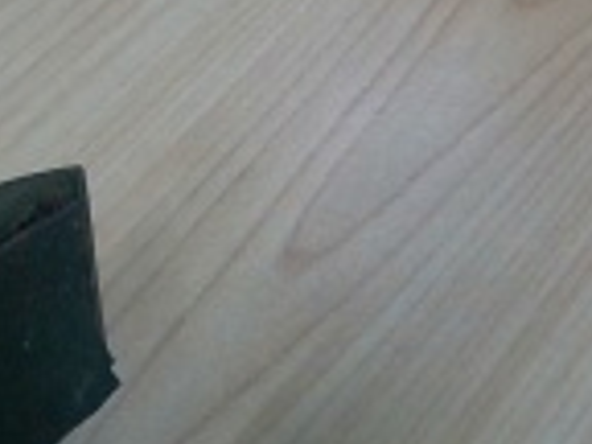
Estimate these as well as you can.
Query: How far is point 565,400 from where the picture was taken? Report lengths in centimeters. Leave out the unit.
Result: 11.3
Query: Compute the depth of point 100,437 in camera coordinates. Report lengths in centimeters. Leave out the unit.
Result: 12.2
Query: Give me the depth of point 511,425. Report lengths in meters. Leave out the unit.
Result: 0.113
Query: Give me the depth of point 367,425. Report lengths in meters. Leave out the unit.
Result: 0.117
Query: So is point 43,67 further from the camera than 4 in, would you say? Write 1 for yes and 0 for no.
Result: 1
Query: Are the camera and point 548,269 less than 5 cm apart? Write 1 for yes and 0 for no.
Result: 0
